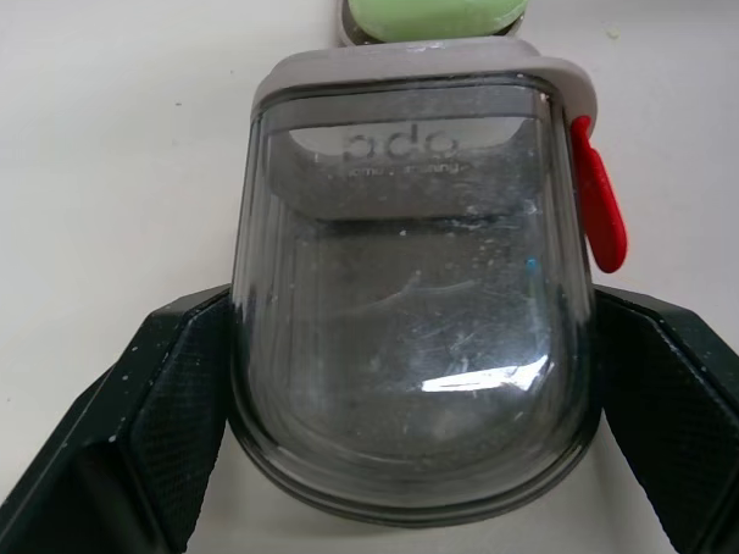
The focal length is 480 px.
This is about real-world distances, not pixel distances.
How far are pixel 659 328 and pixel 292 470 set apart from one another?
0.060 metres

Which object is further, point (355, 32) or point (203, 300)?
point (355, 32)

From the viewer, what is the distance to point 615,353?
0.083 metres

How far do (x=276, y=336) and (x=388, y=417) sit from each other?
2.3 cm

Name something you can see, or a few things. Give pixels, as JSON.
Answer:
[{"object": "smoky clear case lid", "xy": [411, 334]}]

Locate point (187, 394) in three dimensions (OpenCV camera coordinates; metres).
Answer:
(-0.027, 0.018, 0.071)

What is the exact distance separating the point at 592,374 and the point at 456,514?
0.031 m

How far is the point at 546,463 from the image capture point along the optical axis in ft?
0.243

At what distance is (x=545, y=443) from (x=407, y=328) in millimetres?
28

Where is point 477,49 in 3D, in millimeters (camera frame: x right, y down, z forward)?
(21, -44, 92)

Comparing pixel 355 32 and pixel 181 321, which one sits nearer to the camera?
pixel 181 321

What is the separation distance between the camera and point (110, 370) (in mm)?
65

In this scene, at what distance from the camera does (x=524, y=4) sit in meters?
0.129

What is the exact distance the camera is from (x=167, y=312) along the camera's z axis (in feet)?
0.249

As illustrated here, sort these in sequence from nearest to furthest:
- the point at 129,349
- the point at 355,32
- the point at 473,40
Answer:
the point at 129,349, the point at 473,40, the point at 355,32

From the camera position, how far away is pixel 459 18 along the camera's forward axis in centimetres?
12.6

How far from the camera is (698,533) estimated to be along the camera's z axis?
65 mm

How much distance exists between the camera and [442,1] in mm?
125
